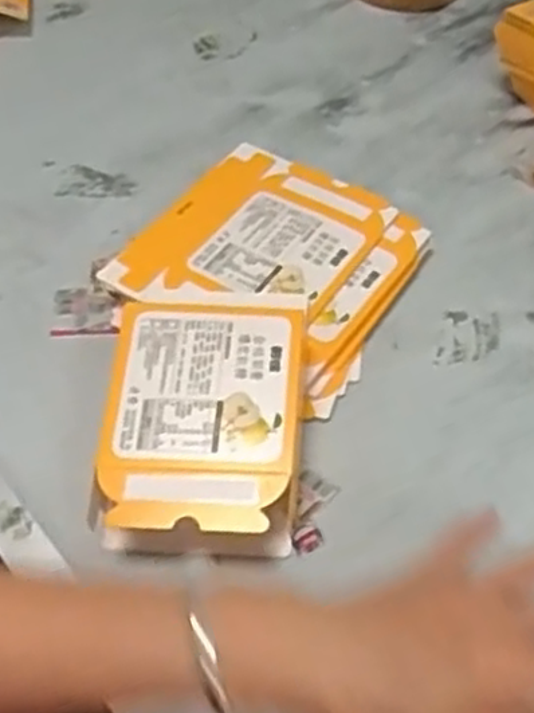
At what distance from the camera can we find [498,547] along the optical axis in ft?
1.31

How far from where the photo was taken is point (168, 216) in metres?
0.61

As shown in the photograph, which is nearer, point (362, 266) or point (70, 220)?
point (362, 266)

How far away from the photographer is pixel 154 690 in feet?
1.08

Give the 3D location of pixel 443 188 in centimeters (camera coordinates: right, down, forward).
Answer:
(13.7, -13.0, 67.7)

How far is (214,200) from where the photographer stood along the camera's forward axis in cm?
63.2

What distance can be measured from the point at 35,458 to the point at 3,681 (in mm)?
205

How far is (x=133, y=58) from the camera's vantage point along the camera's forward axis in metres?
0.81

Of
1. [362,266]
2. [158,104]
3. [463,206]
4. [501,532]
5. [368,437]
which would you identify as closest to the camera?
[501,532]

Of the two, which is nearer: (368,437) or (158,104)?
(368,437)

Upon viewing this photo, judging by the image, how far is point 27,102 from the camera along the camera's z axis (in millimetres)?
773

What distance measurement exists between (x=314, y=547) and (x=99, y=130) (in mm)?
415

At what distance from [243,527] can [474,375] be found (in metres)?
0.19

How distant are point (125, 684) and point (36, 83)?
0.60 meters

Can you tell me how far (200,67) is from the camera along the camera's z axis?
2.619ft

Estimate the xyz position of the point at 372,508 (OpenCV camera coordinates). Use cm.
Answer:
(6.0, 8.5, 50.2)

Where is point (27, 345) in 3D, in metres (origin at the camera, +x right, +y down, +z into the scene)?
(-0.155, -0.008, 0.590)

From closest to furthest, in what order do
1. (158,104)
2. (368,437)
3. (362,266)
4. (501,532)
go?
(501,532), (368,437), (362,266), (158,104)

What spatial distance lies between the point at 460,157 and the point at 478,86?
9.8 cm

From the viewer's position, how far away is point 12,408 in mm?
553

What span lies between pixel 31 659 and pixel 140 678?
39 millimetres

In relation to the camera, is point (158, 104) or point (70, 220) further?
point (158, 104)

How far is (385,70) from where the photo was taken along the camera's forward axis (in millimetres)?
784
